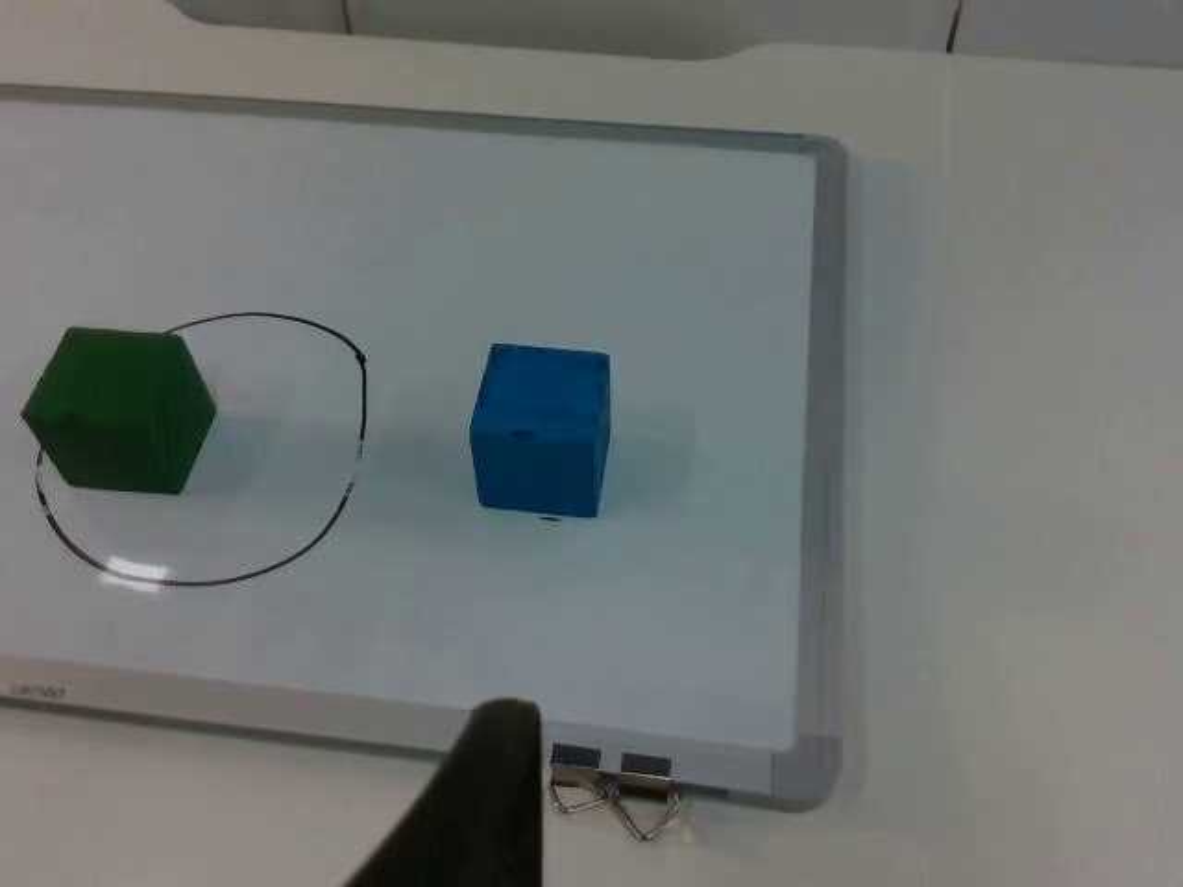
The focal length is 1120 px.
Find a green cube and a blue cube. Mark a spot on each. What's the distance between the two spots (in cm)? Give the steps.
Green cube: at (121, 407), depth ≈ 44.5 cm
Blue cube: at (540, 429), depth ≈ 43.1 cm
Gap in the image plane ≈ 16.5 cm
Depth gap = 44.5 - 43.1 = 1.4 cm
Total distance = sqrt(gap in the image plane^2 + depth gap^2) = sqrt(16.5^2 + 1.4^2) = 16.6 cm
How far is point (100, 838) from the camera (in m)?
0.390
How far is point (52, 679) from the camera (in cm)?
42.7
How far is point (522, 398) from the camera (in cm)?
44.1
